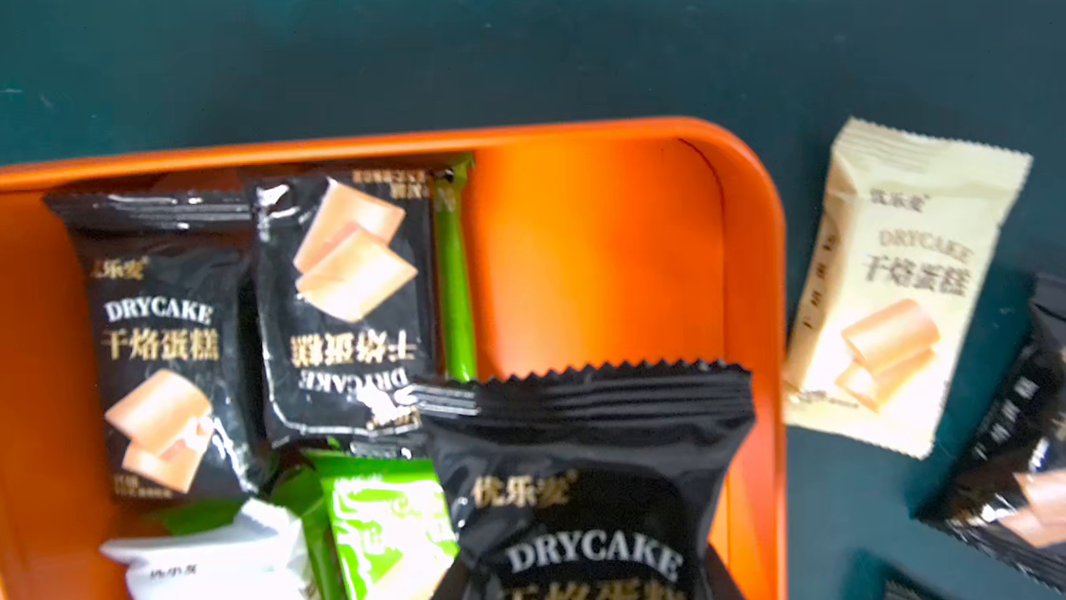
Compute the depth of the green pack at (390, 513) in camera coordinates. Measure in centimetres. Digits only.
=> 16.3
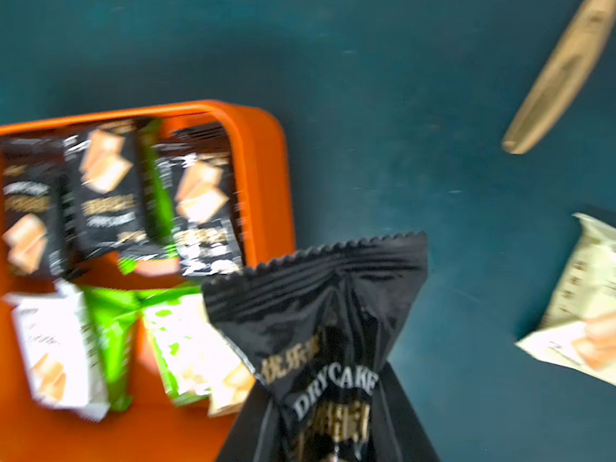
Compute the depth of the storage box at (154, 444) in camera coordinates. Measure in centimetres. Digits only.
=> 22.0
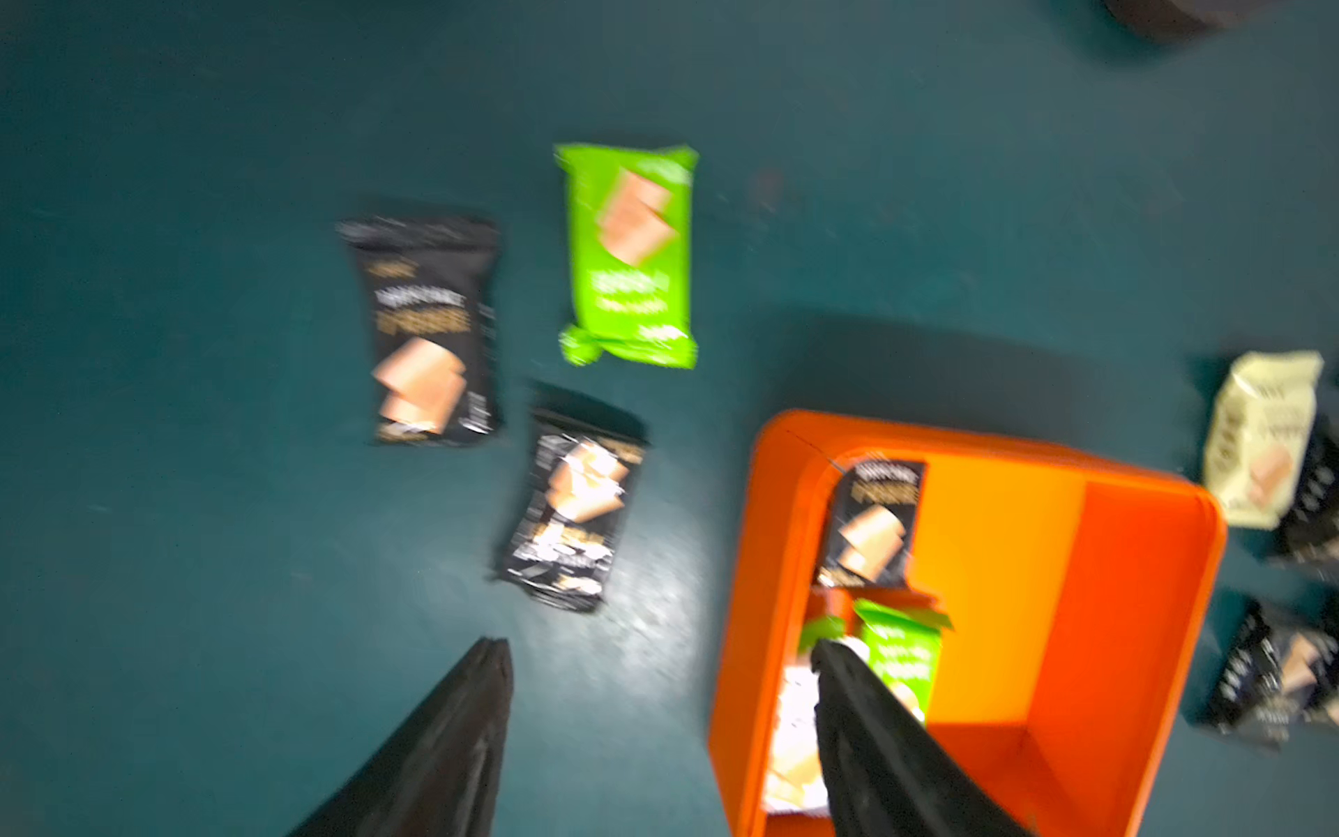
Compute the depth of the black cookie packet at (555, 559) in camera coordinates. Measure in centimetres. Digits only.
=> 19.4
